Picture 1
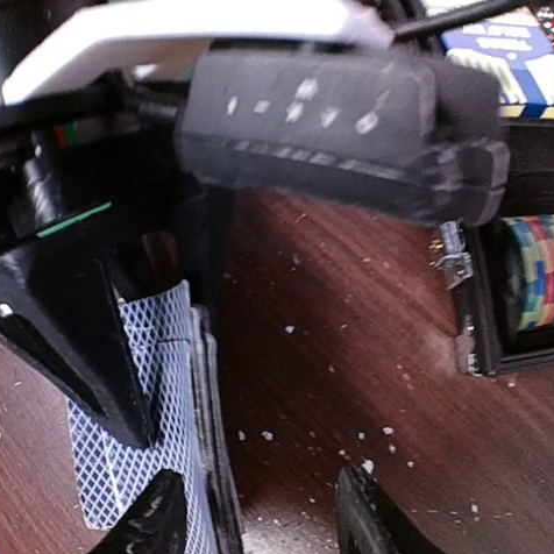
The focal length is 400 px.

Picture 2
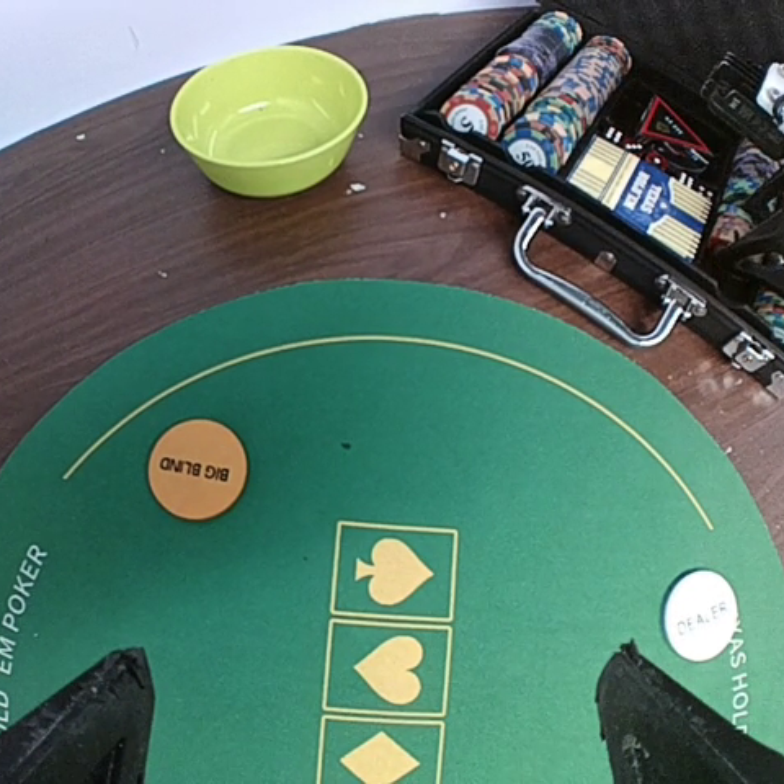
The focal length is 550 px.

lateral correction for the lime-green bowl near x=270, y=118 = Left
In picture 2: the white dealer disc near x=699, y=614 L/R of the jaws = Right
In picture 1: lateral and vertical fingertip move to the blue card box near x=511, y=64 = Right: 11 cm and up: 12 cm
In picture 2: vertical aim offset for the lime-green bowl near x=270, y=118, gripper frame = Up: 12 cm
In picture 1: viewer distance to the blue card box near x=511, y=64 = 13 cm
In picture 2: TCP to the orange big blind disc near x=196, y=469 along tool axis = 15 cm
